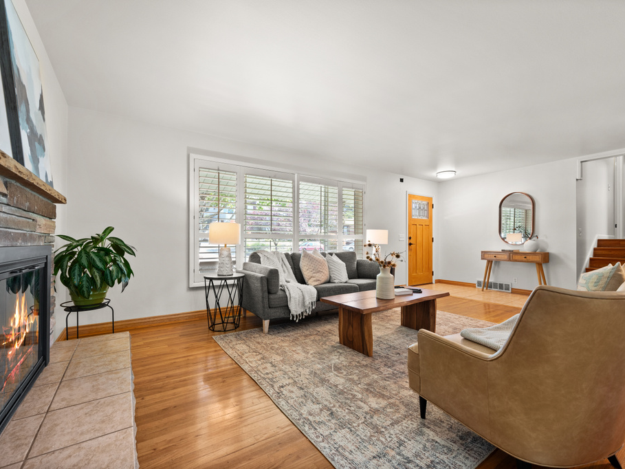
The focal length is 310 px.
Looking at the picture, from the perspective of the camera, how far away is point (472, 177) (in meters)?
6.90

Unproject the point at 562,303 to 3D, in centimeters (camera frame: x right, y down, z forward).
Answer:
(85, 24, 108)

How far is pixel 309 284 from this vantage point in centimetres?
416

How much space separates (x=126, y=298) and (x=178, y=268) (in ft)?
2.17

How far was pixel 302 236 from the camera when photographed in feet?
16.7

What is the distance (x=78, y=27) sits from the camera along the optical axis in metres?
2.05

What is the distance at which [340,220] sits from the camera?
5.63m

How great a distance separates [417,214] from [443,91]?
437 centimetres

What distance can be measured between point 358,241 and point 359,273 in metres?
1.04

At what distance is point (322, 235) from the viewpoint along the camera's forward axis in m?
5.36

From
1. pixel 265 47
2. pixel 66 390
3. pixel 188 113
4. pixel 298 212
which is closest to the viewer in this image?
pixel 66 390

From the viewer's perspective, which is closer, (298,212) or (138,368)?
(138,368)

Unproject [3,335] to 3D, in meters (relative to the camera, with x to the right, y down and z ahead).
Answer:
(-1.23, 0.40, 1.20)

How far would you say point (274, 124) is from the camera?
3770 millimetres

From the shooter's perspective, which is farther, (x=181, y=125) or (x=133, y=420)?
(x=181, y=125)

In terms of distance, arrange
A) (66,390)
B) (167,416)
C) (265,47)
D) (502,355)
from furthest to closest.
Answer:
(265,47)
(167,416)
(66,390)
(502,355)

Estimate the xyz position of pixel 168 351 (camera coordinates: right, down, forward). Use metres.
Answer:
(-1.33, 1.09, 2.84)

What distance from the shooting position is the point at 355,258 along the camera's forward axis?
505 cm

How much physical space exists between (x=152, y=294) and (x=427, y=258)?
5828 mm

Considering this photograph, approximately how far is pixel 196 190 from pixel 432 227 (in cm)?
554

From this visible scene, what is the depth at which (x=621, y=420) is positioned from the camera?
1.27m

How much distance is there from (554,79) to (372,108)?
1582 mm

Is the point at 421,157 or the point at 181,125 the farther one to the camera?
the point at 421,157
